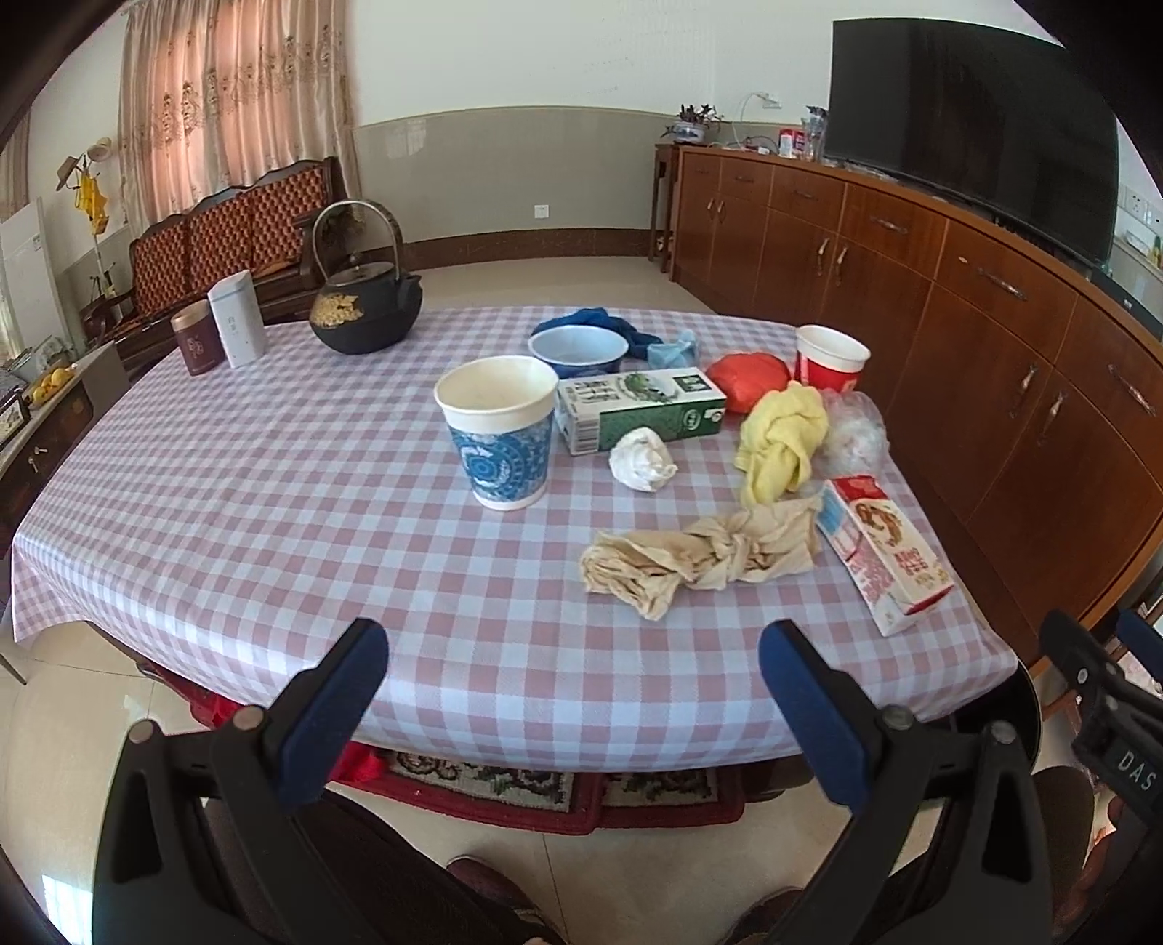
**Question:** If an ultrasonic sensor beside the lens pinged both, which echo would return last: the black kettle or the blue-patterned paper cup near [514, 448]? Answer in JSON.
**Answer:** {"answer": "the black kettle"}

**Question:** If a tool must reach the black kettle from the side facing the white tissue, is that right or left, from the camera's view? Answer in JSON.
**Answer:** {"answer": "right"}

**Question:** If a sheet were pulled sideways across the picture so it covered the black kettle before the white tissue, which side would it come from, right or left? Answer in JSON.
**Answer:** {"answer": "left"}

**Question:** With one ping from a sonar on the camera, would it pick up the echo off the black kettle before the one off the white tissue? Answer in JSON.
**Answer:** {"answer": "no"}

